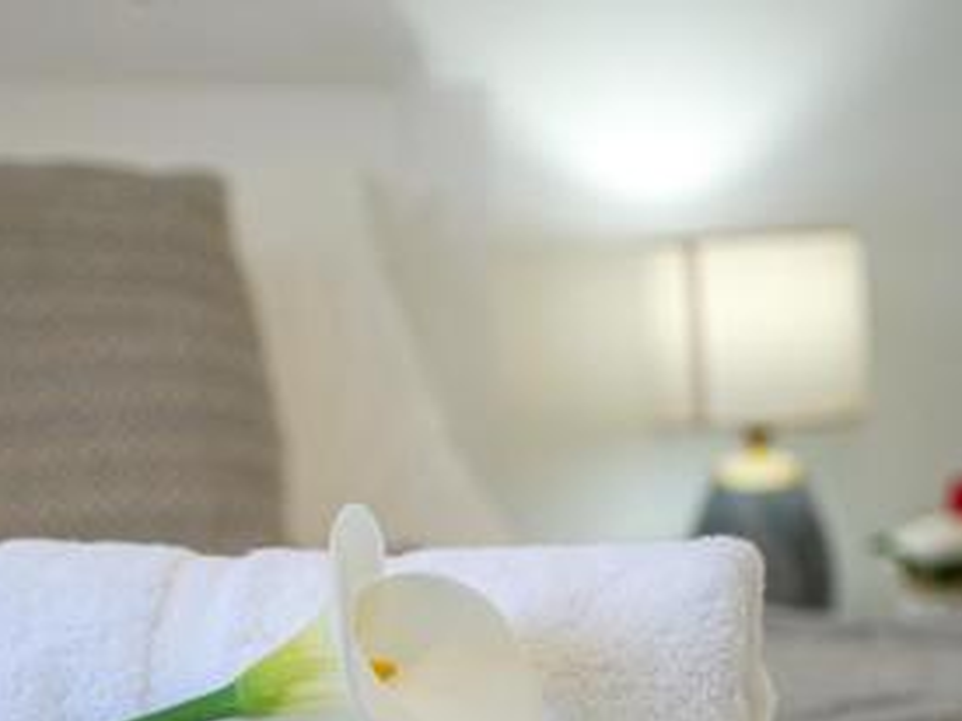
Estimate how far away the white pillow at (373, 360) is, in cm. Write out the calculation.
Endpoints: (333, 165), (401, 545)
Actual size ~ 37.7 cm
Size in the image = sqrt((401 - 333)**2 + (545 - 165)**2) = 386 px
Focal length ~ 2030 px
Distance from the camera = focal length * actual size / size in the image = 2030 * 37.7 / 386 = 198.3 cm
